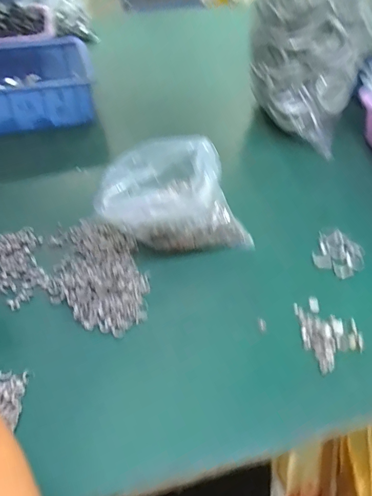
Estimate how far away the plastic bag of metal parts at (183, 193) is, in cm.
47.8
